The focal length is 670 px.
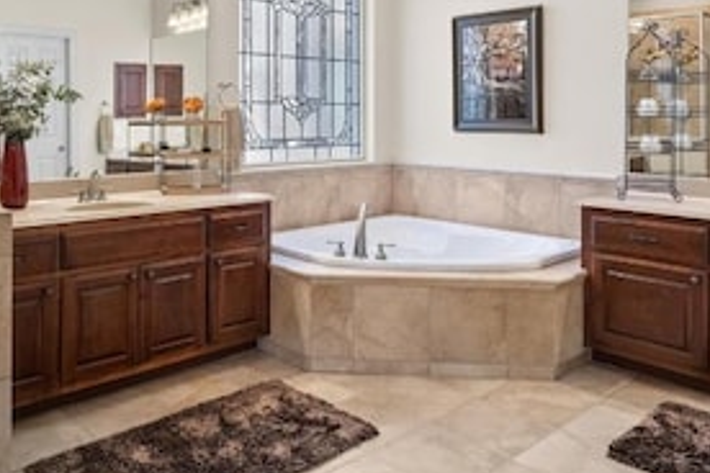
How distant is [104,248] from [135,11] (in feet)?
4.46

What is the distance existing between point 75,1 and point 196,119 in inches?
35.6

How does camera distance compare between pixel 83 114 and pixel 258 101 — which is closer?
pixel 83 114

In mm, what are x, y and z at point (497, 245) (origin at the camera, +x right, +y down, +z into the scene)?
(807, 12, 4199)

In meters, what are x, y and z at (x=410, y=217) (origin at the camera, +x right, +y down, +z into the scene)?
(0.34, -0.17, 4.78)

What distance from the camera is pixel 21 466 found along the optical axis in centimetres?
243

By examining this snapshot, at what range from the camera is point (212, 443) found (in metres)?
2.66

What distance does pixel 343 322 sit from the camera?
11.2 feet

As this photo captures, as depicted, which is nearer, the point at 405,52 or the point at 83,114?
the point at 83,114

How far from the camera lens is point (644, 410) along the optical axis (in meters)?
3.23

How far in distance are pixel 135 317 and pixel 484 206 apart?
238 cm

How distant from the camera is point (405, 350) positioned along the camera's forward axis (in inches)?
135

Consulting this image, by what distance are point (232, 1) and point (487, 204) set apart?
2.06 metres

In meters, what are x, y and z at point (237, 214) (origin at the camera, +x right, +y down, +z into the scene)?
(-0.62, -0.13, 3.39)

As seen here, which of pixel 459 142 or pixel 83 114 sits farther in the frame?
pixel 459 142

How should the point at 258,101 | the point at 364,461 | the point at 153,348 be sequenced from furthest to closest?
the point at 258,101, the point at 153,348, the point at 364,461

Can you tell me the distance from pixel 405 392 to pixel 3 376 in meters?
1.79

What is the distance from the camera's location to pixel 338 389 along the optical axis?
3.24m

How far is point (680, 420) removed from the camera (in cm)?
313

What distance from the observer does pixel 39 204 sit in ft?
9.97

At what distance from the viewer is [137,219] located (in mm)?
2965

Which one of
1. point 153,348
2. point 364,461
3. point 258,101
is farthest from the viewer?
point 258,101

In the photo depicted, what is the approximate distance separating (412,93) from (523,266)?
174cm
